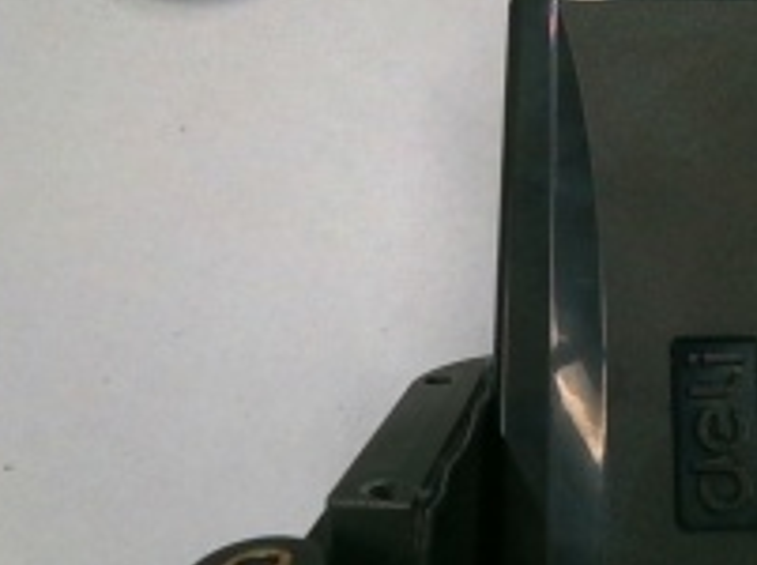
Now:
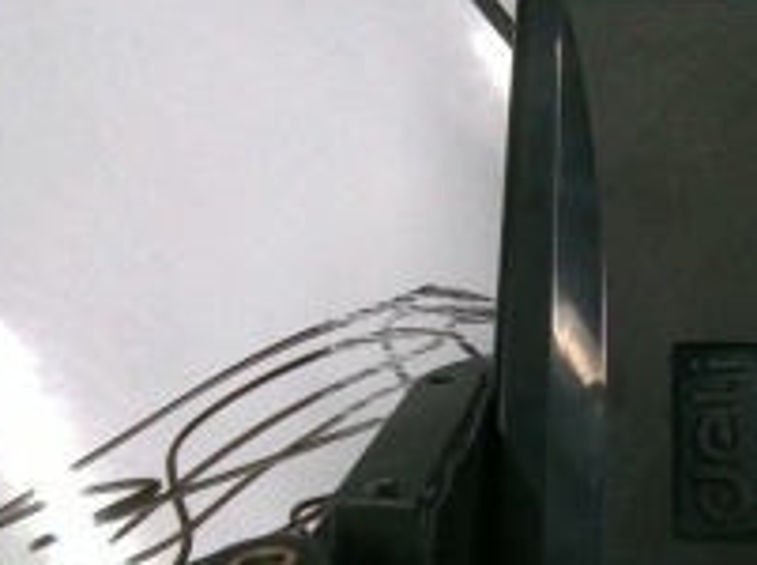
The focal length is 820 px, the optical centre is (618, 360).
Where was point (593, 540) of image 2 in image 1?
moved
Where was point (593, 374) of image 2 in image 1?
moved
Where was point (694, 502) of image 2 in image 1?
moved
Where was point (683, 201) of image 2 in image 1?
moved
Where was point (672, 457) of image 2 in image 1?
moved
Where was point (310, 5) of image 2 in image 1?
out of view
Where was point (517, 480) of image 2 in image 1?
on the gripper
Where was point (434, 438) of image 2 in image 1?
on the gripper
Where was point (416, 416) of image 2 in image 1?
on the gripper
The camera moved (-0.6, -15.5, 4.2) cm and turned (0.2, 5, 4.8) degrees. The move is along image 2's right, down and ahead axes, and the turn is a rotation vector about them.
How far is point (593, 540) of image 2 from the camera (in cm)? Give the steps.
Same point in image 1: it moved, so can't triangulate
Estimated depth: about 7.5 cm
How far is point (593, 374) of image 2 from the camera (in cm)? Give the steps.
Same point in image 1: it moved, so can't triangulate
Estimated depth: about 8.0 cm
